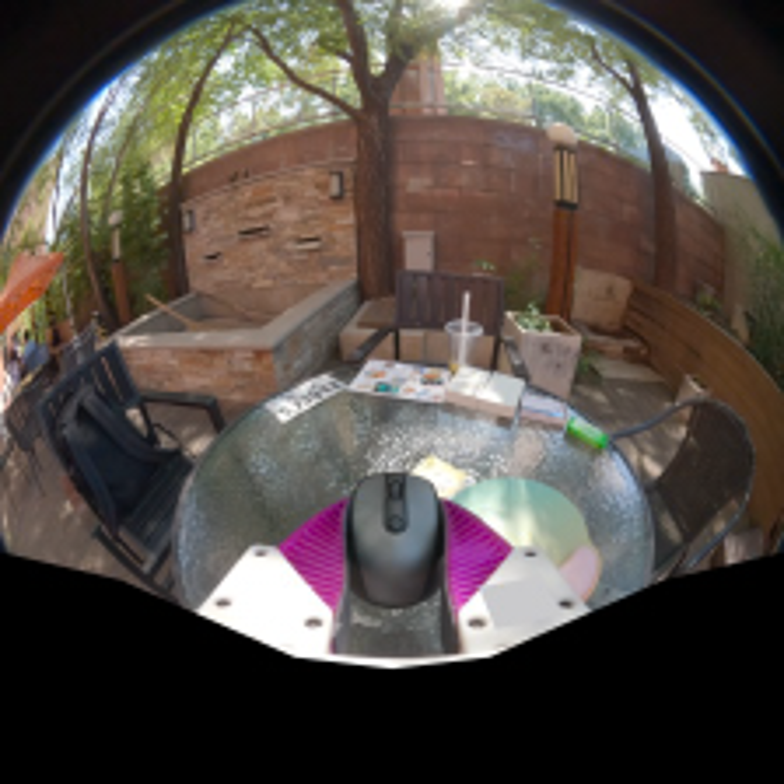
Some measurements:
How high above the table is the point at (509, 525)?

Roughly 0.0 cm.

